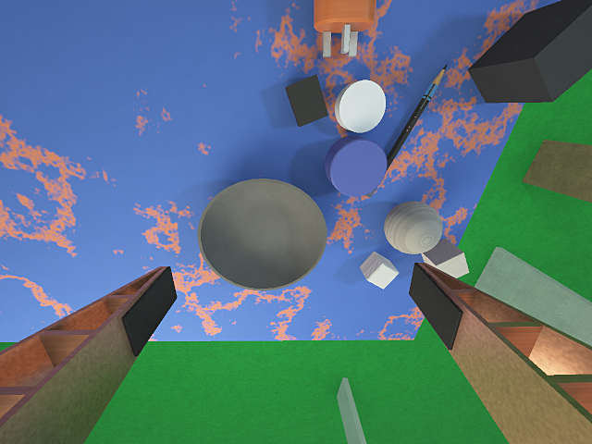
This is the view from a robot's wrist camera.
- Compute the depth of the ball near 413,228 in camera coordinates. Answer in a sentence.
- The ball near 413,228 has a depth from the camera of 23.4cm.
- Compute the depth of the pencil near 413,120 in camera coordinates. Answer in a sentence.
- The pencil near 413,120 has a depth from the camera of 23.2cm.
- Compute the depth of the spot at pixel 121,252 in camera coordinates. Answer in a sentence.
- The spot at pixel 121,252 has a depth from the camera of 26.9cm.
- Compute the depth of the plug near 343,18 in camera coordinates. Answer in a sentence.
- The plug near 343,18 has a depth from the camera of 17.2cm.
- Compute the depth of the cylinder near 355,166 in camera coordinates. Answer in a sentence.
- The cylinder near 355,166 has a depth from the camera of 22.4cm.
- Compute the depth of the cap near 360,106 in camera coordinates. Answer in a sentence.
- The cap near 360,106 has a depth from the camera of 21.3cm.
